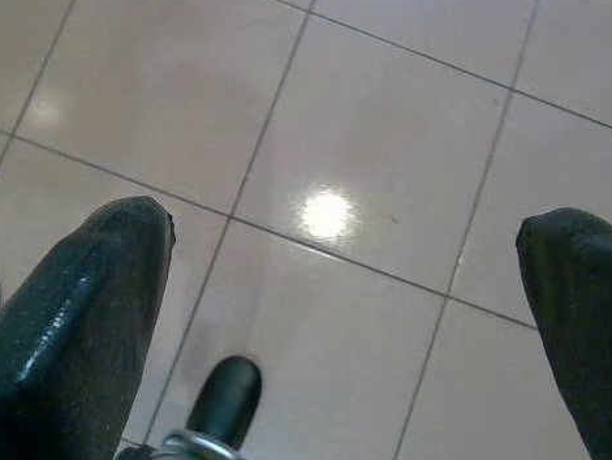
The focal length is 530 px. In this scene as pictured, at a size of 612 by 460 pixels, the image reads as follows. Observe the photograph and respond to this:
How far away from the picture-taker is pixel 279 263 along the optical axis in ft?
2.199

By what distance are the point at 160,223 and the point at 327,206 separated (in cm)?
59.8

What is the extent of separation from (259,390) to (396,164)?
1.098ft

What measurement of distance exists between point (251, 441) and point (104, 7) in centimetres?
57.9

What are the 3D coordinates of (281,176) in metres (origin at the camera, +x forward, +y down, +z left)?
(0.683, -0.070, 0.031)

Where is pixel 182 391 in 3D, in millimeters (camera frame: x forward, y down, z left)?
(648, 194, 149)

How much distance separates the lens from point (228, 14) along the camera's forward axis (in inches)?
27.31

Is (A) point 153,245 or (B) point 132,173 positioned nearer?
(A) point 153,245

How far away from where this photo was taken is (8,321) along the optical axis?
0.061 meters

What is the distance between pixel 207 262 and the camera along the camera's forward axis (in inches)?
26.17

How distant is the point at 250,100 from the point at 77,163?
0.766ft

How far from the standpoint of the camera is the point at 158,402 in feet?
2.117

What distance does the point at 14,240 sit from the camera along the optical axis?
2.105ft

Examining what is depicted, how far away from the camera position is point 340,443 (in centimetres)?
66.3

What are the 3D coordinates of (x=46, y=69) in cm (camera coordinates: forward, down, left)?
(65.5, -20.5, 33.3)

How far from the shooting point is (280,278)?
66.8cm

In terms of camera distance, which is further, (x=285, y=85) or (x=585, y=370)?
(x=285, y=85)

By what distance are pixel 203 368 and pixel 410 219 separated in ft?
1.056

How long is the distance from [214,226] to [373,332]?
0.790 feet

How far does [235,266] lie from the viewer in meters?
0.666
